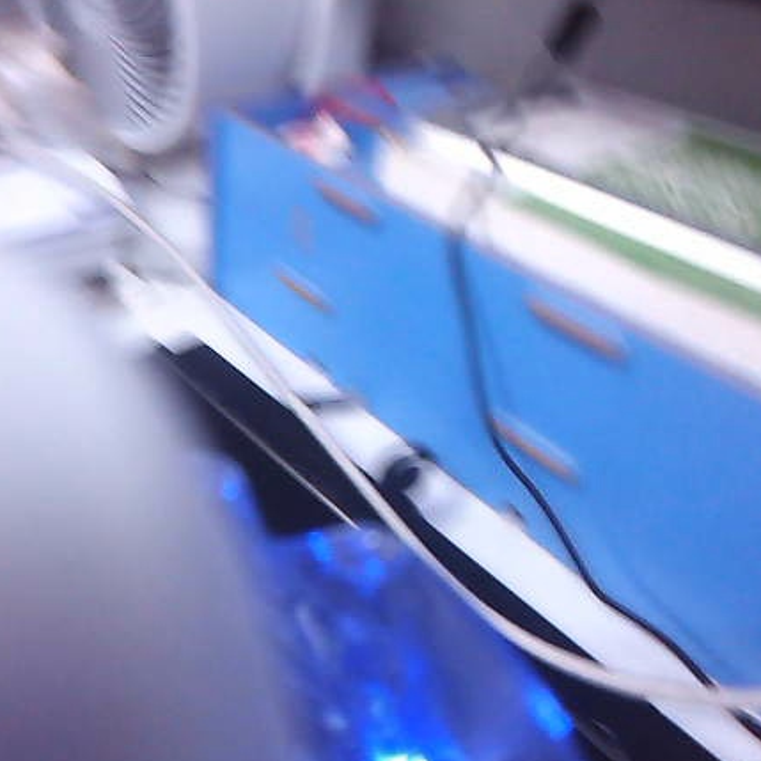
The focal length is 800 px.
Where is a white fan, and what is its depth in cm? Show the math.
Location: (162, 50)
Edges: (70, 65), (362, 65)
Span in the image = 362 - 70 = 292 px
Real span: about 21.0 cm
Distance from the camera = focal length * real span / span in the image = 800 * 21.0 / 292 = 57.5 cm
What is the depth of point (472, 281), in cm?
33.4
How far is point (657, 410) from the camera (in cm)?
28.6
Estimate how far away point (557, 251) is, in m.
0.32
